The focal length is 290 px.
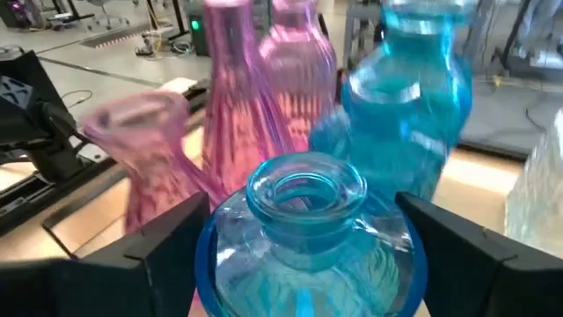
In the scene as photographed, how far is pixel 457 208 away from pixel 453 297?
37.2 centimetres

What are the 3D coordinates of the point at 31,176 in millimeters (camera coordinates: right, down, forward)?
(-391, 31, 447)

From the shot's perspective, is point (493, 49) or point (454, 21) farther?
point (493, 49)

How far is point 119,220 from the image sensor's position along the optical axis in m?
0.408

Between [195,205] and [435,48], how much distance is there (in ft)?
0.433

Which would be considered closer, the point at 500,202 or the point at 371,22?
the point at 500,202

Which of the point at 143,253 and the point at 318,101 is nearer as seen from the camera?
the point at 143,253

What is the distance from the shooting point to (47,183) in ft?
1.437

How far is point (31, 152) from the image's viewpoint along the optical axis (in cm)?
40.6

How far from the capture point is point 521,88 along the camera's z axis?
2556mm

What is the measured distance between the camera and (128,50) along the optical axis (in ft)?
12.449

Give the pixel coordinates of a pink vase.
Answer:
(142, 167)

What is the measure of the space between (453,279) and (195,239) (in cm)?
7.1

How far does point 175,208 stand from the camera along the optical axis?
8.4 centimetres

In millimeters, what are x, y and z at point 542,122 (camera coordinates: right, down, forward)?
(1940, -251, 2101)

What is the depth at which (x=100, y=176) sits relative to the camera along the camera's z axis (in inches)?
19.00

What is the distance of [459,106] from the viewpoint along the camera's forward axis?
14.5 centimetres

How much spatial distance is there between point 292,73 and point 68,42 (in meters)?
5.192
